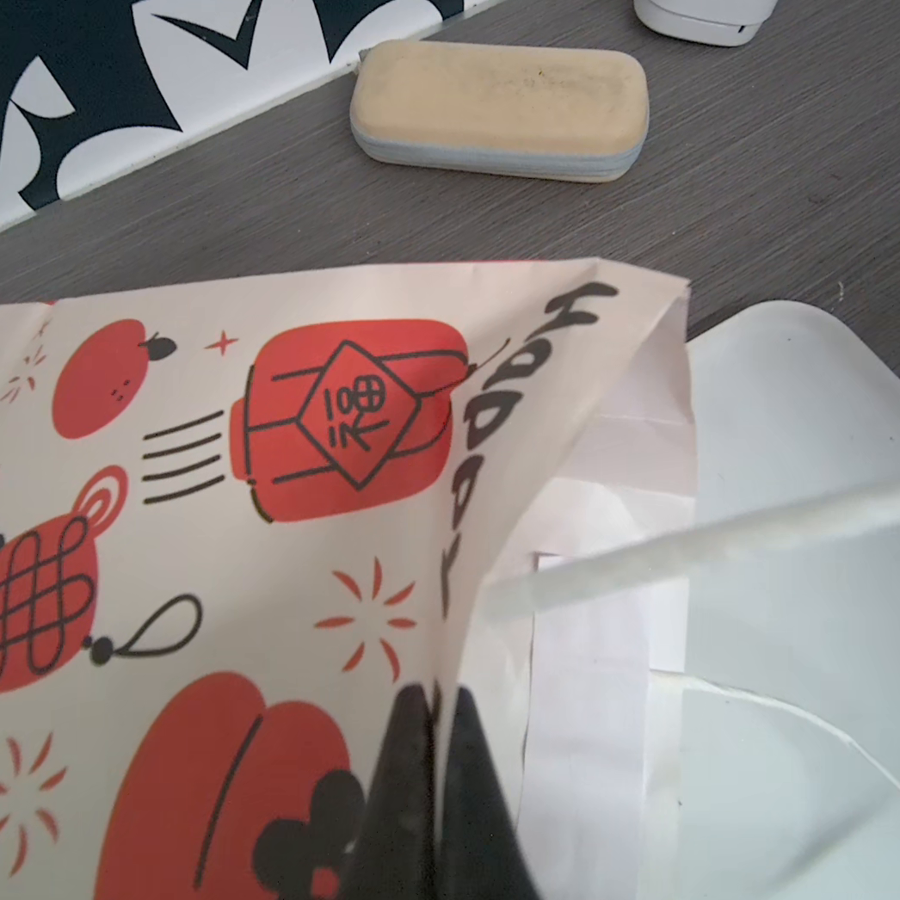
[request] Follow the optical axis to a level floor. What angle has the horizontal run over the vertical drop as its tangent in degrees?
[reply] 20 deg
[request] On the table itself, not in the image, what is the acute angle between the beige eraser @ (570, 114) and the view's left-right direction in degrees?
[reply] 11 deg
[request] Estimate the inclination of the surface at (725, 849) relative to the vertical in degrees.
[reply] 89 deg
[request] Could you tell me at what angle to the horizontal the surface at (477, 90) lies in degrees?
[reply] 12 deg
